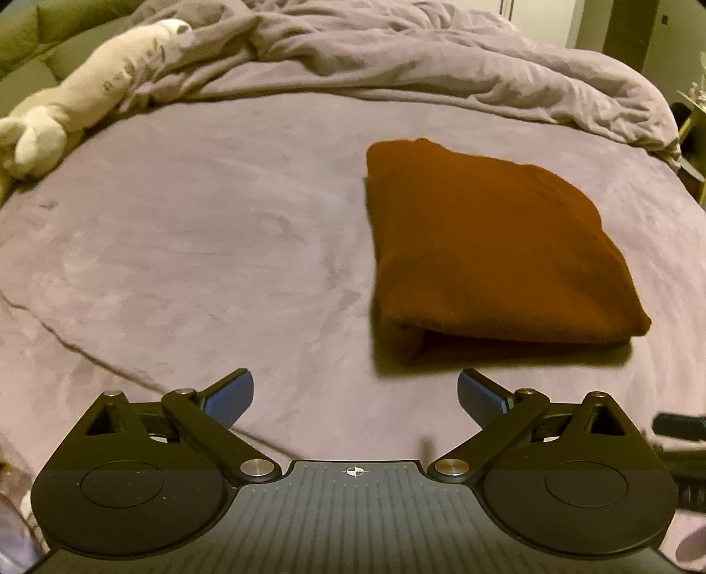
[request] From the camera, how far is the surface at (576, 339)?
[a] 196 millimetres
[b] 100 millimetres
[reply] [a]
[request] I'm trying to figure out if the surface at (196, 334) or the surface at (494, 335) is closer to the camera. Which?
[a] the surface at (196, 334)
[b] the surface at (494, 335)
[reply] [b]
[request] need distance the surface at (498, 308) to the surface at (138, 115)
[a] 379 millimetres
[b] 179 millimetres
[c] 805 millimetres
[d] 84 millimetres
[reply] [c]
